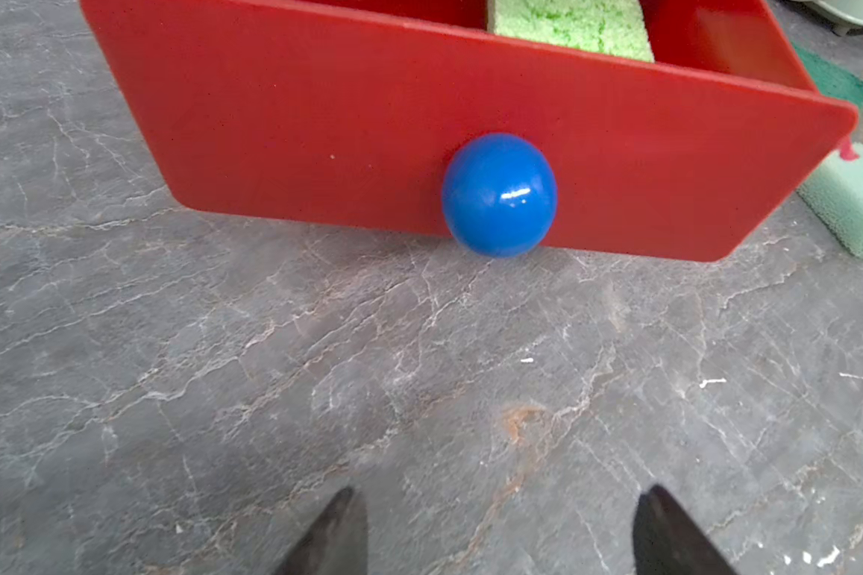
In its own camera frame, must the tool tip rise or drop to point straight at the bright green sponge @ (555, 9)? Return JSON.
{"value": "up"}
Left or right: where is the bright green sponge @ (555, 9) relative to the jaws? Return JSON.
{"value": "right"}
How far must the end effector move forward until its tips are level with the bright green sponge @ (555, 9), in m? Return JSON.
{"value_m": 0.161}
